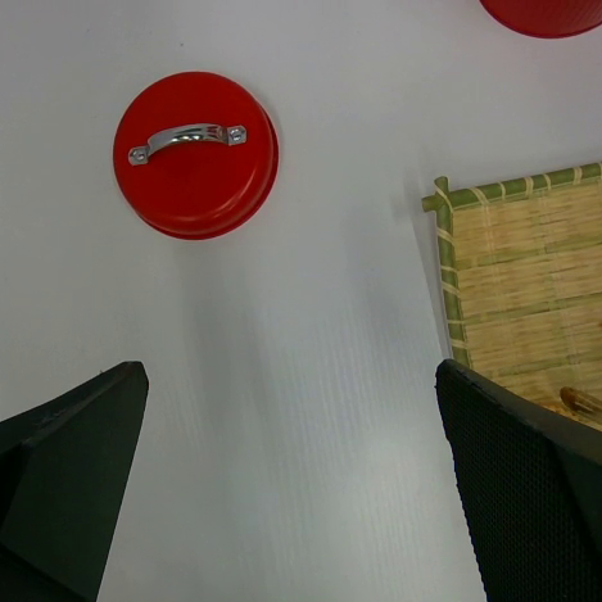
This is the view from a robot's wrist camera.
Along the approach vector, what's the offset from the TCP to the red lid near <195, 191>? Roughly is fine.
Around 18 centimeters forward.
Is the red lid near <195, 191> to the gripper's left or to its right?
Easy: left.
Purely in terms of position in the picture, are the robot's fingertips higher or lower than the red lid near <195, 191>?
In the picture, the robot's fingertips appear lower than the red lid near <195, 191>.
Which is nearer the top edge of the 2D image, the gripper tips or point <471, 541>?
The gripper tips are closer to the top edge than point <471, 541>.
